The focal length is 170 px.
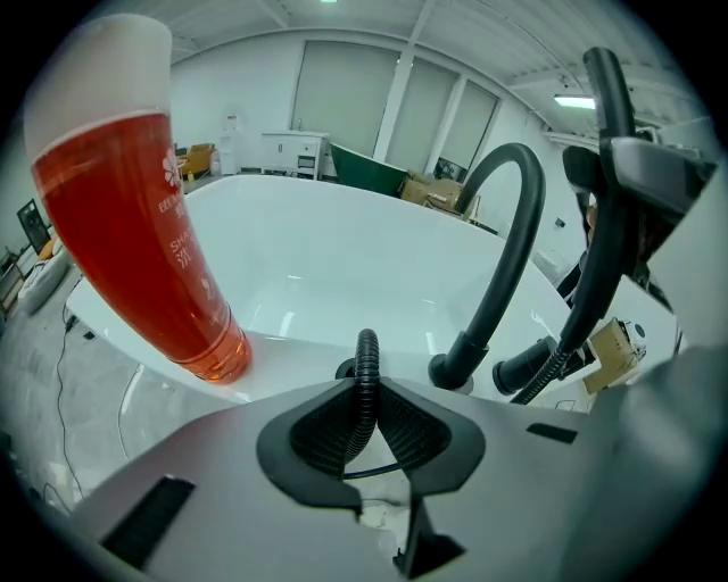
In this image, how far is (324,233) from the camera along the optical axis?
69.5 centimetres

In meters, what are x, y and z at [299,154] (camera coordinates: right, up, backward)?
(-0.977, 2.156, -2.113)

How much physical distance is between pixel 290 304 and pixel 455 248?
821 millimetres

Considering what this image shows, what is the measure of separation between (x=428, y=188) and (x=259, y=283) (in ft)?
6.896

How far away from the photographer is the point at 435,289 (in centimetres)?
86.3

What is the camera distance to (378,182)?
2355 mm

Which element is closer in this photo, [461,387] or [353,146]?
[461,387]

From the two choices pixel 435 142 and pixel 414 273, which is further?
pixel 435 142

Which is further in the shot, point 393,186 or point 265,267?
point 393,186

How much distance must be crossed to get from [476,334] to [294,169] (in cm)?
320.5

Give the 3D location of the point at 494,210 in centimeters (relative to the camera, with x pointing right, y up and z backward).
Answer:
(253.0, 161.6, -265.8)

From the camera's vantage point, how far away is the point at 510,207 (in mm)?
2550

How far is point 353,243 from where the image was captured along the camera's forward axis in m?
0.725

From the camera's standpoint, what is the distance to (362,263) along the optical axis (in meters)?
0.775

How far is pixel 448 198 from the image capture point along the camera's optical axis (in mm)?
1668

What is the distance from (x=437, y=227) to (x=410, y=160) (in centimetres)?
291.9

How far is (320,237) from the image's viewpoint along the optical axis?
70.0 centimetres

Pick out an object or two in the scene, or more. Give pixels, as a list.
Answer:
- ribbed hose [364, 381]
